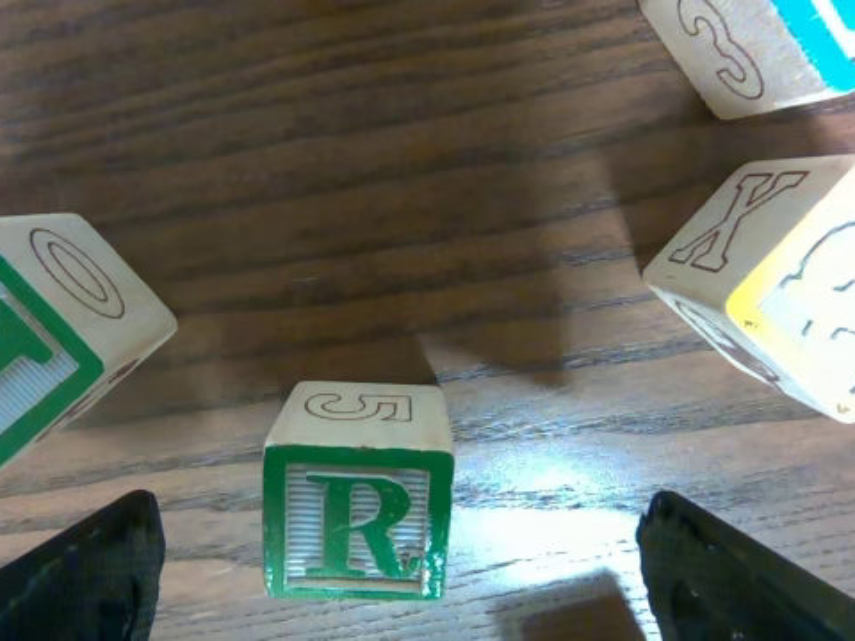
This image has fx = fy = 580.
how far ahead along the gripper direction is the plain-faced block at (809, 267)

7 millimetres

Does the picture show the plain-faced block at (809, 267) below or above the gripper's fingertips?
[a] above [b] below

[a] above

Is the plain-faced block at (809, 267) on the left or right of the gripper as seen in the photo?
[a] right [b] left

[a] right

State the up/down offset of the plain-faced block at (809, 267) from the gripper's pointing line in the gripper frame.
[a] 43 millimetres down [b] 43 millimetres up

[b] 43 millimetres up

